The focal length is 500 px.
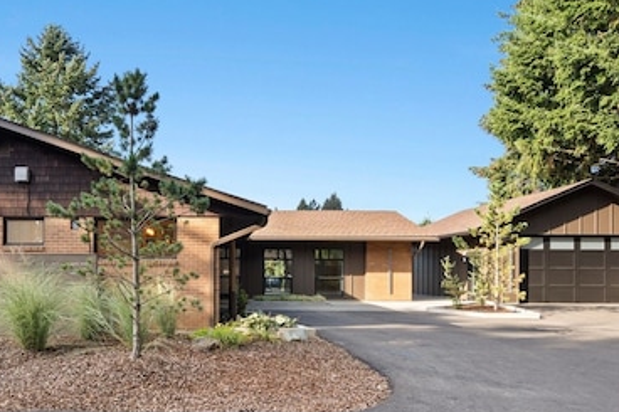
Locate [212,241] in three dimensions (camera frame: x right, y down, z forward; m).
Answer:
(-2.19, 0.80, 10.91)

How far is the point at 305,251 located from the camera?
2195cm

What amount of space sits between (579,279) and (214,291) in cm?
1580

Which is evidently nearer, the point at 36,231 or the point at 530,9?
the point at 36,231

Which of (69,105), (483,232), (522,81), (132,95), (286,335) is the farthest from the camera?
(69,105)

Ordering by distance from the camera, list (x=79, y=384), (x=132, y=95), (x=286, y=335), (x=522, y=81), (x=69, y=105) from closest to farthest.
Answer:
(x=79, y=384) < (x=132, y=95) < (x=286, y=335) < (x=522, y=81) < (x=69, y=105)

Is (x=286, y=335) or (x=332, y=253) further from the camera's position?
(x=332, y=253)

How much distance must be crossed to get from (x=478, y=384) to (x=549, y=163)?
19841 millimetres

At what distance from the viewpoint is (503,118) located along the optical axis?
24602 millimetres

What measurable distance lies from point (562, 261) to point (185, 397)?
61.8 feet

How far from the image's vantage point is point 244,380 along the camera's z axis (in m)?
6.10

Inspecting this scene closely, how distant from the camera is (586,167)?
24.5 metres

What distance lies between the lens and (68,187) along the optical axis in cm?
1030

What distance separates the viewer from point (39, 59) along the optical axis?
3254 cm

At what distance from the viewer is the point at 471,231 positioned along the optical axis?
60.9ft

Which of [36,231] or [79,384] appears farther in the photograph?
[36,231]

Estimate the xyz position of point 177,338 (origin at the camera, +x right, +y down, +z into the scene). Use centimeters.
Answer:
(-228, 229, 818)

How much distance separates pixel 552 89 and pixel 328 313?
1505 centimetres

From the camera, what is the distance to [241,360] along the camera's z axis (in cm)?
708

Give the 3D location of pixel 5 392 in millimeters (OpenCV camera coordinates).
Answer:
(-3505, 2153, 5100)

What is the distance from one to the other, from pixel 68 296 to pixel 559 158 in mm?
22751

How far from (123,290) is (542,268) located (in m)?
17.6

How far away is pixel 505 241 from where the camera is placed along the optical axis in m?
19.1
